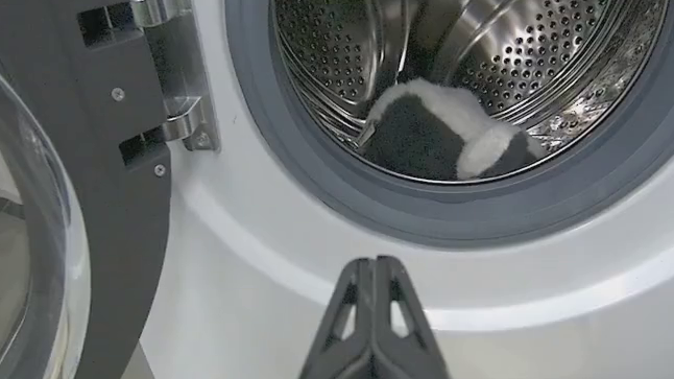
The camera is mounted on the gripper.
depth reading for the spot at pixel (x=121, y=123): 31.7 cm.
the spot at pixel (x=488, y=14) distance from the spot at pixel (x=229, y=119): 44.0 cm.
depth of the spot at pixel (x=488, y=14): 68.1 cm.
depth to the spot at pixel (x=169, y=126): 35.4 cm.
